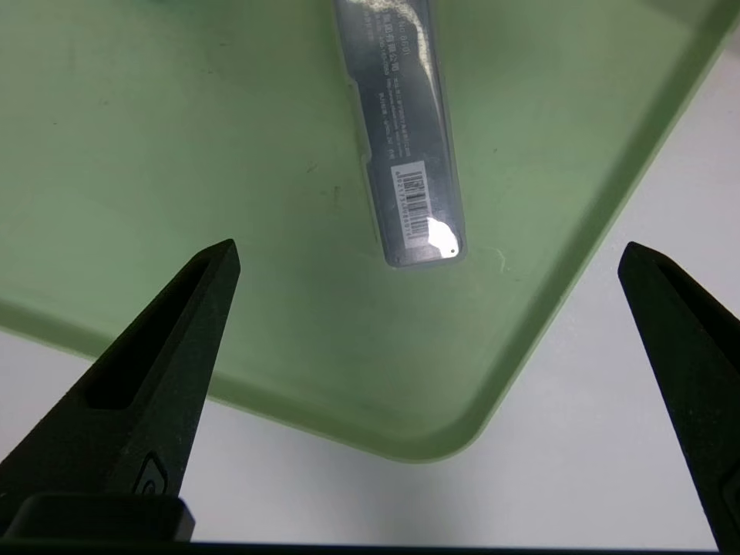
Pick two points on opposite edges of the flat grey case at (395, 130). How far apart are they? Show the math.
Real size ≈ 3.1 cm
Edges: (364, 135), (447, 122)
Apparent size = √((447 − 364)² + (135 − 122)²) = 84 px
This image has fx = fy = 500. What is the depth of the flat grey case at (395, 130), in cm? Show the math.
Depth = focal length × real size / apparent size = 500 × 3.1 / 84 = 18.5 cm
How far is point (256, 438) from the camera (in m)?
0.265
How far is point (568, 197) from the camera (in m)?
0.212
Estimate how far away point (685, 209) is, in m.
0.216
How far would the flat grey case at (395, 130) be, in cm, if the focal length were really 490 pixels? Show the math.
Depth = focal length × real size / apparent size = 490 × 3.1 / 84 = 18.1 cm
